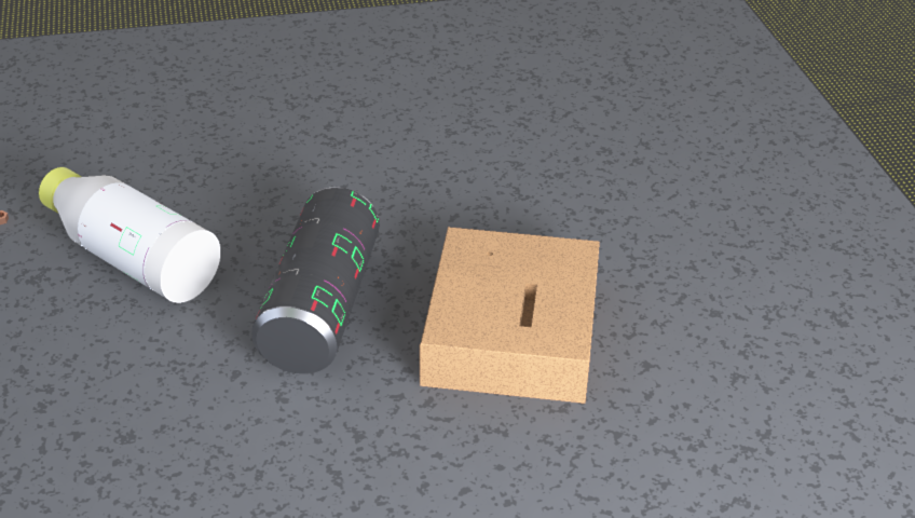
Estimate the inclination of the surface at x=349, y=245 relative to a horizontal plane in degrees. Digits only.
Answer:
43
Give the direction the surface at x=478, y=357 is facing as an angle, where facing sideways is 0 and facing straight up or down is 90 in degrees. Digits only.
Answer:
0
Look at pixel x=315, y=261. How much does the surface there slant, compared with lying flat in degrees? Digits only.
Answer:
7
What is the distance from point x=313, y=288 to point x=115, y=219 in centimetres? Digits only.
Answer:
15
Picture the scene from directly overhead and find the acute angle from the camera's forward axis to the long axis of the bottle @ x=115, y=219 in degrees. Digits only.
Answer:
52
